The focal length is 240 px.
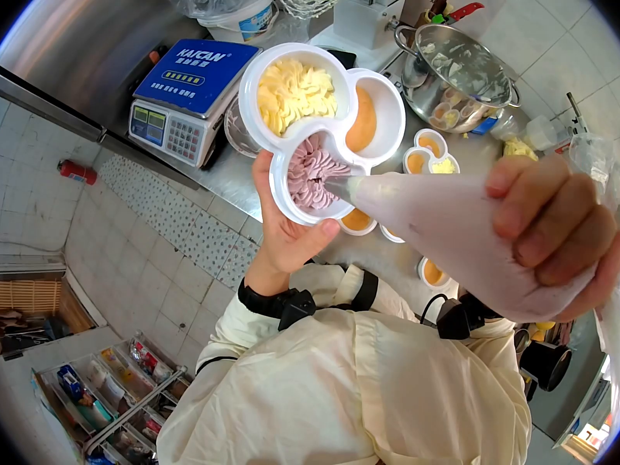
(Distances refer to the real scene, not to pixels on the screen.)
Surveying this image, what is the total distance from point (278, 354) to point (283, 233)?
0.361 feet

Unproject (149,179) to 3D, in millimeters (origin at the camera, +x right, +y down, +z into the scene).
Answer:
(-1088, -361, 1321)

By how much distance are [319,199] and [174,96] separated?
496 mm

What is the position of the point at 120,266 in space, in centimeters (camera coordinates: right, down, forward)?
(-131.3, 23.4, 125.2)

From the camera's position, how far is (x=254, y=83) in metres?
0.126

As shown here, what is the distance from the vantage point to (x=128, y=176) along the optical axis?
1.314 metres

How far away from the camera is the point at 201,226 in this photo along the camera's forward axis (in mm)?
1294

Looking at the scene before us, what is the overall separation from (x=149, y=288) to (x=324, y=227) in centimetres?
154.3

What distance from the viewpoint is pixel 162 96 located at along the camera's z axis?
1.410 ft

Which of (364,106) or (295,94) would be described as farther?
(364,106)

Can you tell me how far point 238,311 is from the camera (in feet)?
0.926

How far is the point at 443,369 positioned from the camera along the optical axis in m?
0.170

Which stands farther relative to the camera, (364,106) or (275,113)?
(364,106)

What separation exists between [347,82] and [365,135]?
0.069m

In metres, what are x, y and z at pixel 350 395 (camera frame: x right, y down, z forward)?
(0.034, 0.139, 0.167)

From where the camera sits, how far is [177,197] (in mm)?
1297

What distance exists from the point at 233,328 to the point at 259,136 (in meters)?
0.250

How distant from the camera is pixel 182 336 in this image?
4.085ft

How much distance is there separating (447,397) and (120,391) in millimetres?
1272

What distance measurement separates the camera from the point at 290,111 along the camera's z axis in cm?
15.9
